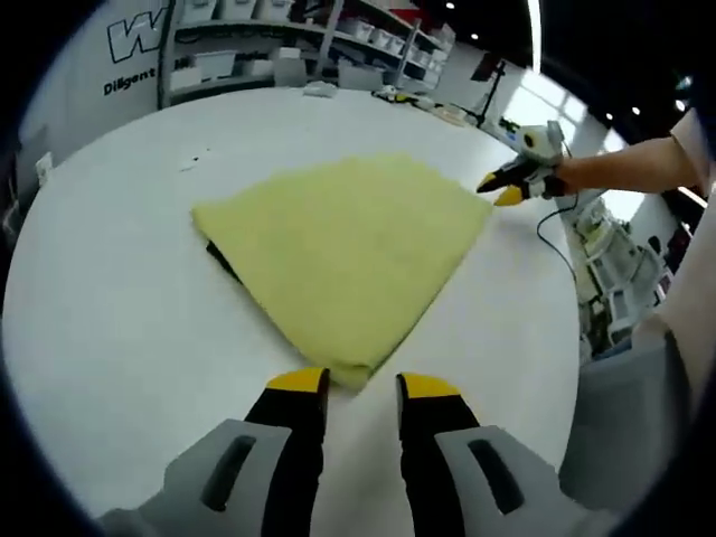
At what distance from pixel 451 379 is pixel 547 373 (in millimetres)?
134

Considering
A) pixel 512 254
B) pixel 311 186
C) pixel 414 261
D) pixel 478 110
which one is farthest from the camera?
pixel 478 110

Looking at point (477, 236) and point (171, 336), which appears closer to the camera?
point (171, 336)

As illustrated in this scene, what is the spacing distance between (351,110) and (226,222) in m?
0.642

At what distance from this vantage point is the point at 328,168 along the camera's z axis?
31.1 centimetres

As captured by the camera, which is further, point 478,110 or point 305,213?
point 478,110

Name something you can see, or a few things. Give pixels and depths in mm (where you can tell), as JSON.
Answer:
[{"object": "yellow garment", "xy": [336, 241], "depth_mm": 217}, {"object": "cable", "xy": [548, 216]}, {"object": "round white table", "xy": [101, 292]}]

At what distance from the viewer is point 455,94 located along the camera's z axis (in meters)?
3.945

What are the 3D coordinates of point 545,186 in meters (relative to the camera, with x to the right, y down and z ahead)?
(0.315, -0.140, 0.302)

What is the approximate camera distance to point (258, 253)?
181mm

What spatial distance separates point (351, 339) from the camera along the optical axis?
0.157 m

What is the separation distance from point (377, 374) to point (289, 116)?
0.564 m

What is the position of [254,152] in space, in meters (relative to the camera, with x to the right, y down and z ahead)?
(-0.165, -0.175, 0.306)

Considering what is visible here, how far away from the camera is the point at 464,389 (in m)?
0.152

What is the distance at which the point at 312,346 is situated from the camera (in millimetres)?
145

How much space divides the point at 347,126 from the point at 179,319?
0.514 metres

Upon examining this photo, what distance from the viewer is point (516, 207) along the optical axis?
0.443 meters

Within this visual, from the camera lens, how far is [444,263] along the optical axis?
0.239m
